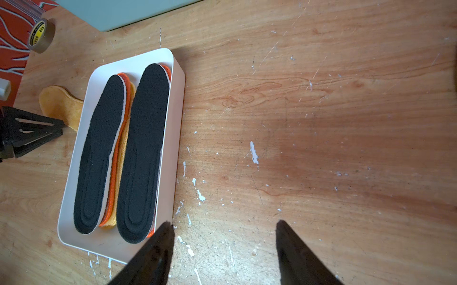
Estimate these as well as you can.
[request] In the direction the fingers point, how far is the black insole @ (135,210) ahead of the jaws?
A: 53 mm B: 269 mm C: 91 mm D: 156 mm
[reply] C
[request] Could you tell me the side and height adjustment to line the gripper up with the white storage box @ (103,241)?
A: 175 mm to the right, 142 mm up B: 175 mm to the left, 142 mm up C: 175 mm to the right, 142 mm down D: 175 mm to the left, 142 mm down
[reply] D
[request] How far does the hand need to go straight ahead to be even with the white storage box?
A: 82 mm B: 41 mm C: 20 mm D: 10 mm
[reply] A
[request] Need to know: does aligning with the black insole @ (135,210) require a leftward move of the jaws?
A: No B: Yes
[reply] B
